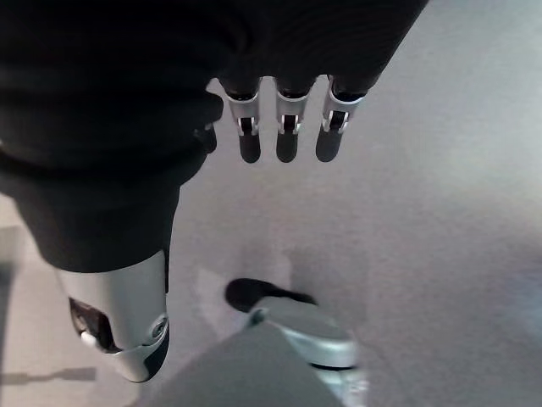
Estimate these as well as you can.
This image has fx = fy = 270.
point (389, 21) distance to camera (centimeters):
7.0
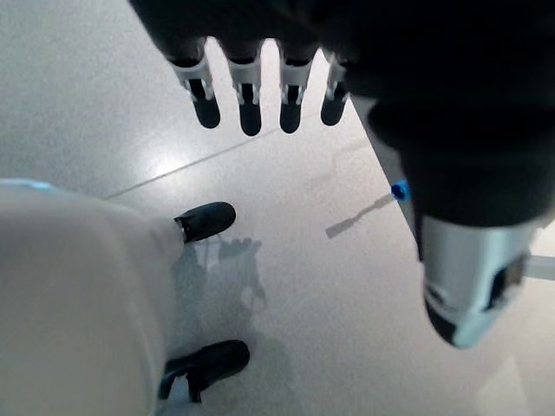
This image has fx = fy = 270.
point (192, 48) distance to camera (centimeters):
10.0
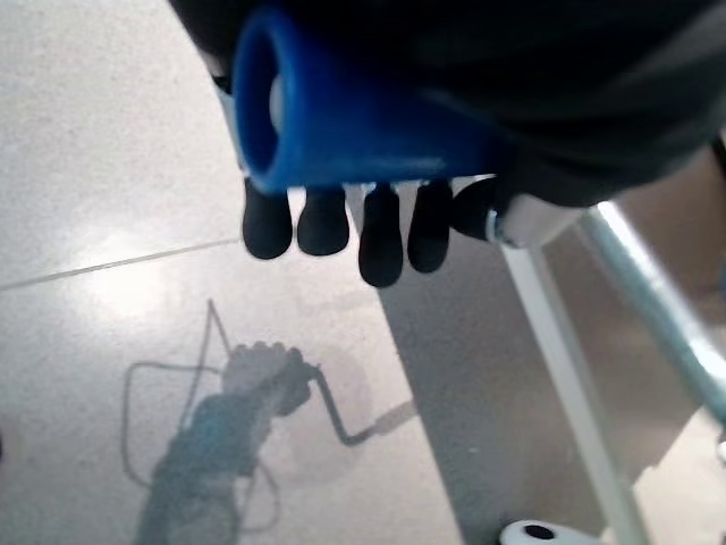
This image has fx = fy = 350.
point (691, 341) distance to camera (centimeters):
16.0
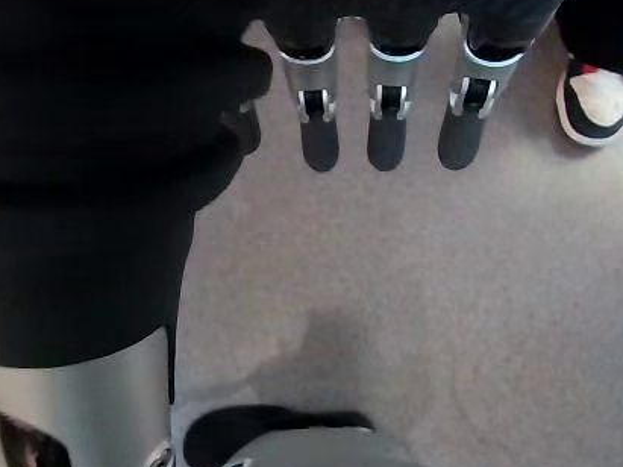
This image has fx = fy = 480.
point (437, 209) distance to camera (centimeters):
62.0
